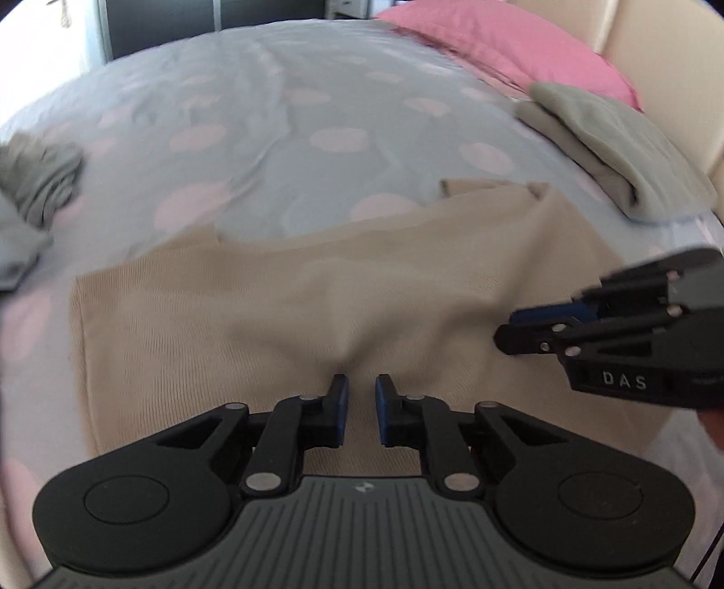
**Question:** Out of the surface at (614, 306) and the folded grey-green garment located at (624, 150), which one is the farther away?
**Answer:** the folded grey-green garment located at (624, 150)

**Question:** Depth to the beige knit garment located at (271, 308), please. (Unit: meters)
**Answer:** around 0.171 metres

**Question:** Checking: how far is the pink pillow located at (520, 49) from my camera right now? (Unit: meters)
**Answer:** around 0.553 metres

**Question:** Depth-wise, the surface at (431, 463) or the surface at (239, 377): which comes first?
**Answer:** the surface at (431, 463)

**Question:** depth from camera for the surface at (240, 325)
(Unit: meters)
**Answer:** around 0.160 metres

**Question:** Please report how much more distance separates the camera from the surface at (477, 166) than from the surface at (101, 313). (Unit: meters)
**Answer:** around 0.194 metres

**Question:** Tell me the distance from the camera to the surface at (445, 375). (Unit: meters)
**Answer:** around 0.165 metres

